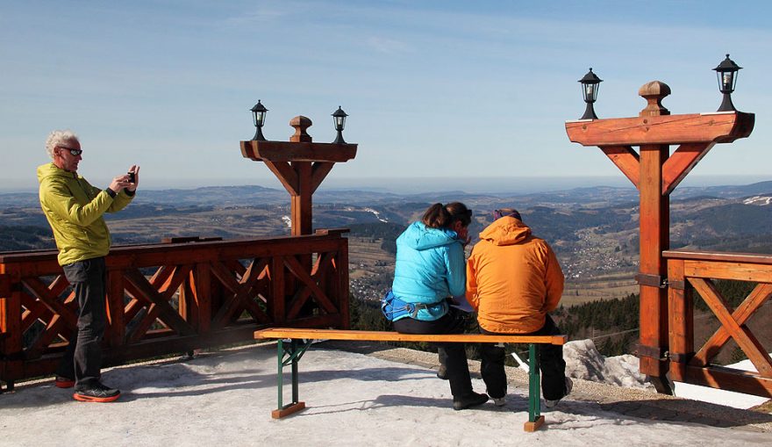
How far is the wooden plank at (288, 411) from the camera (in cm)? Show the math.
Endpoints: (271, 417), (305, 404)
Physical size ≈ 22.6 cm
Apparent size = sqrt((305 - 271)^2 + (417 - 404)^2) = 36 px
Focal length ≈ 840 px
Distance from the camera = focal length * physical size / apparent size = 840 * 22.6 / 36 = 527.3 cm
